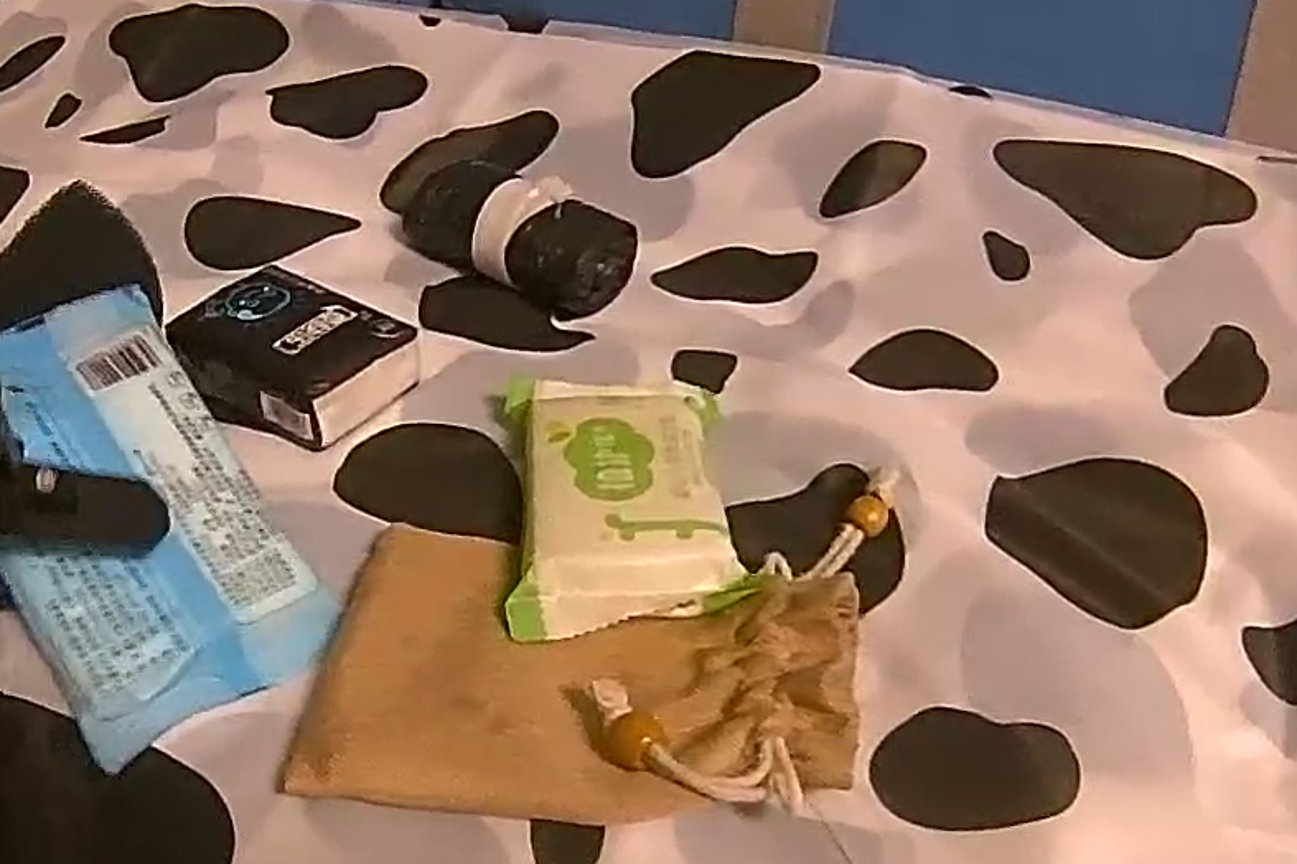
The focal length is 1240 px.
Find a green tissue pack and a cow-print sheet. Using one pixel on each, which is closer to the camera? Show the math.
Green tissue pack: at (618, 503), depth ≈ 32.6 cm
Cow-print sheet: at (1287, 436), depth ≈ 36.3 cm
Compare the depths: 32.6 < 36.3
Answer: green tissue pack
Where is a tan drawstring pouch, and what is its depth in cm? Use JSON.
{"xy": [561, 699], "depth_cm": 29.4}
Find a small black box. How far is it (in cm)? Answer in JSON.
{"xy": [297, 328], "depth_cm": 37.7}
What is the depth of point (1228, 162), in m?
0.449
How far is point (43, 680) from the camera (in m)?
0.295
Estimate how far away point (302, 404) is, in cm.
36.1
